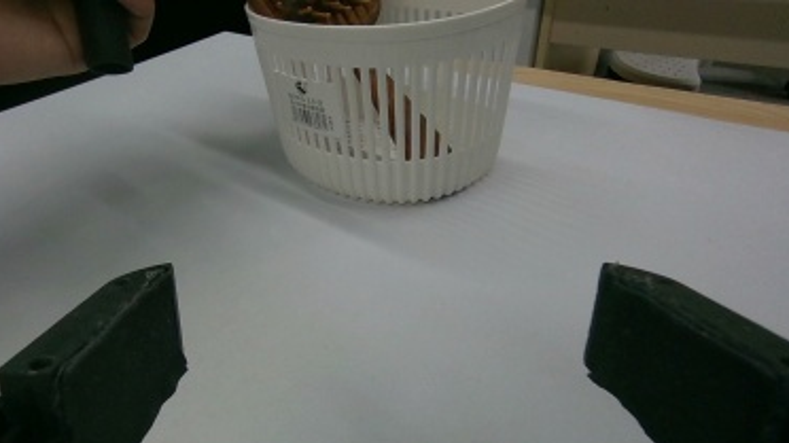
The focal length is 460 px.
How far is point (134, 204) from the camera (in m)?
0.305
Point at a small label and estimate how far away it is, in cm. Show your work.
Position in the image: (312, 104)
Edges: (314, 83), (314, 130)
Size in pixels = 130 - 83 = 47 px
Physical size ≈ 2.6 cm
Distance from the camera = focal length · physical size / size in pixels = 460 · 2.6 / 47 = 25.4 cm
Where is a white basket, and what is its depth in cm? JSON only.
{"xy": [393, 117], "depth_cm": 24.1}
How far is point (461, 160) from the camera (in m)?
0.259
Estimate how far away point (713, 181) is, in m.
0.264
